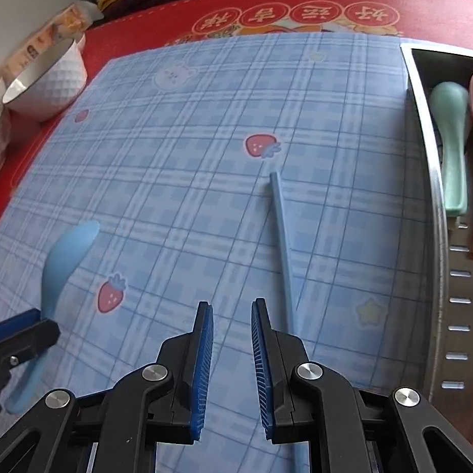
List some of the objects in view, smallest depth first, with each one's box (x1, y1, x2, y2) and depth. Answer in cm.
green spoon: [429, 81, 471, 218], 16.9 cm
white textured bowl: [3, 38, 87, 123], 34.2 cm

